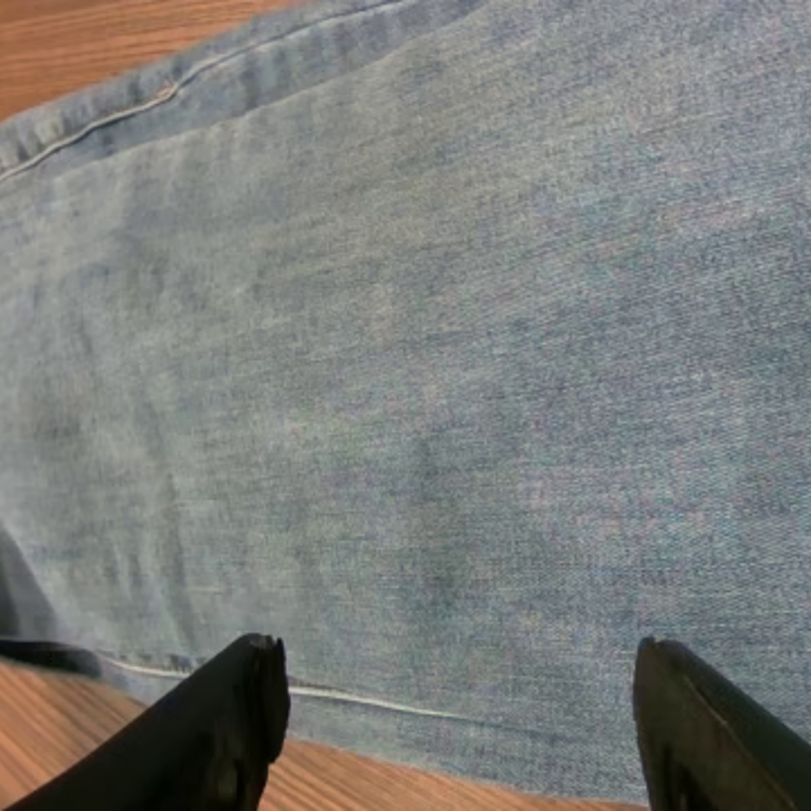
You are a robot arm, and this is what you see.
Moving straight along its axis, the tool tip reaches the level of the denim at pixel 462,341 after 12 cm.
